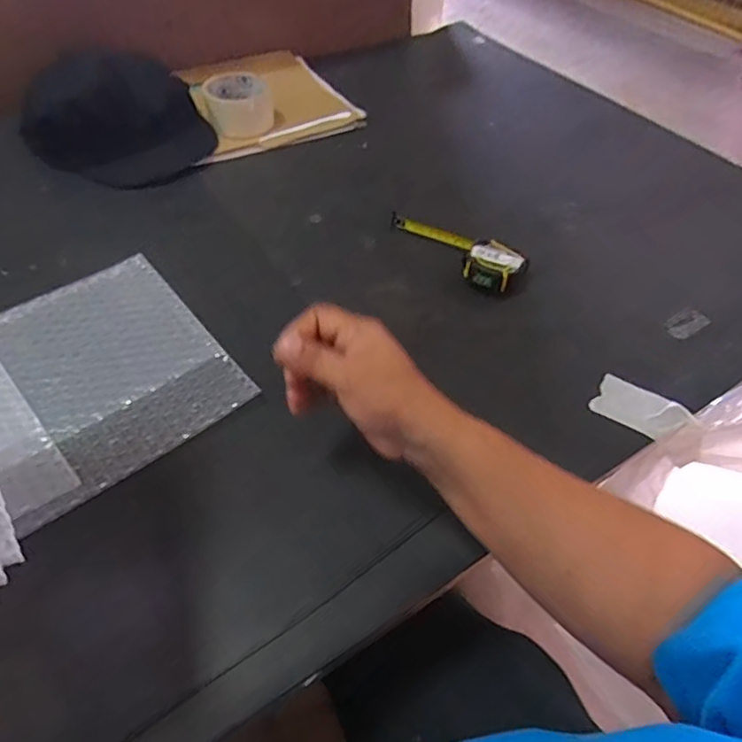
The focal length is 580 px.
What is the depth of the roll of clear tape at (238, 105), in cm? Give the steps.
Edge pixels: (205, 103), (274, 103)
Real size ≈ 9.2 cm
Apparent size = 274 − 205 = 69 px
Distance = focal length × real size / apparent size = 580 × 9.2 / 69 = 77.3 cm
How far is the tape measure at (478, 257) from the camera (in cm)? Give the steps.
Edge pixels: (392, 214), (516, 276)
Real size ≈ 14.6 cm
Apparent size = √((516 − 392)² + (276 − 214)²) = 139 px
Distance = focal length × real size / apparent size = 580 × 14.6 / 139 = 60.9 cm
